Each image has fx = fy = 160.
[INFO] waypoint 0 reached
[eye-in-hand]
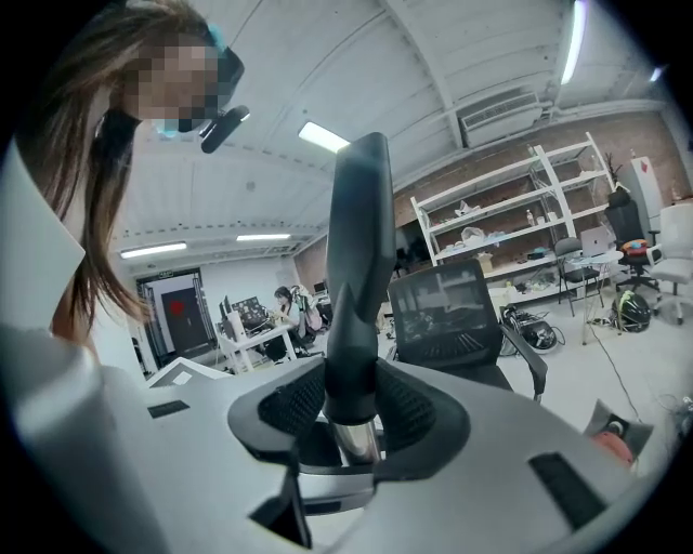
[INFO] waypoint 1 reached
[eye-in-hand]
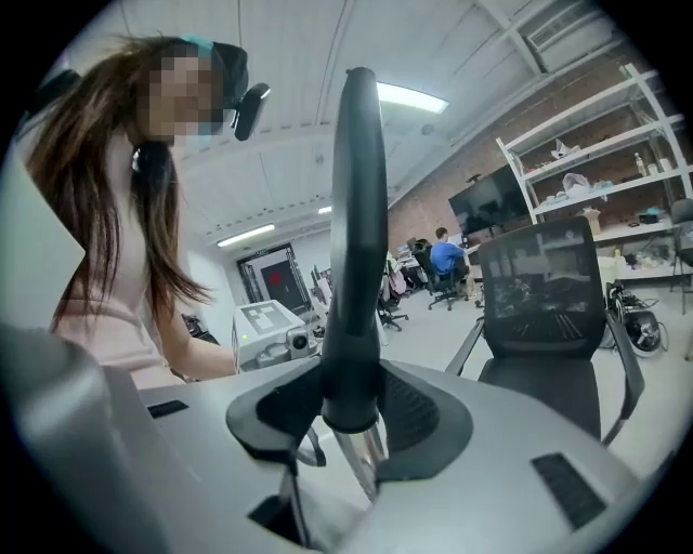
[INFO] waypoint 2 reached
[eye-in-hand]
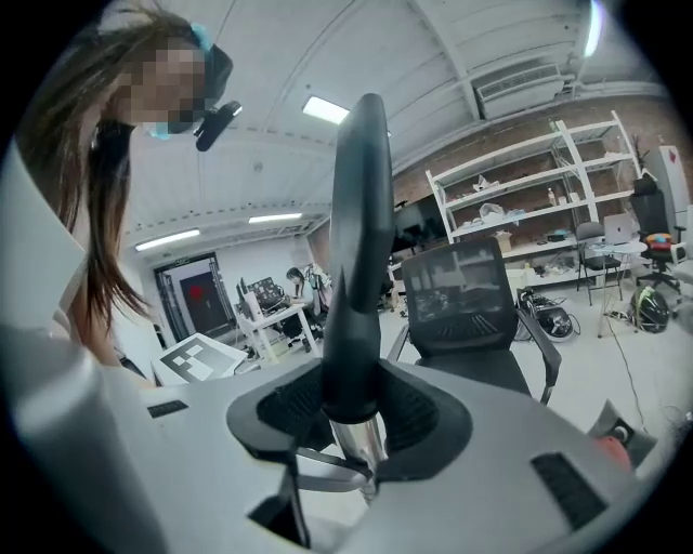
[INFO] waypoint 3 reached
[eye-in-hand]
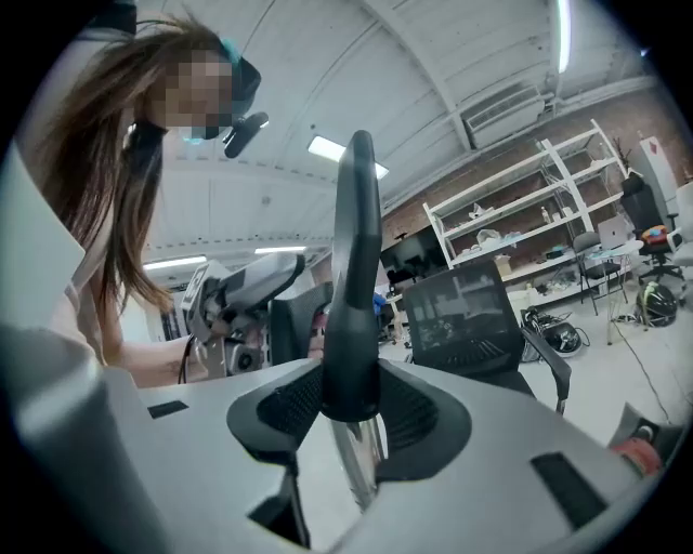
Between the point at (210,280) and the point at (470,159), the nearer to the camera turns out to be the point at (210,280).
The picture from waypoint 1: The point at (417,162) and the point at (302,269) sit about 15.1ft from each other.
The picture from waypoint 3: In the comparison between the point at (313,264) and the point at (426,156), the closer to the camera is the point at (426,156).
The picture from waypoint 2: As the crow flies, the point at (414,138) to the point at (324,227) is 11.7ft.
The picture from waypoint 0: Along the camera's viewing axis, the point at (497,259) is 7.3ft out.
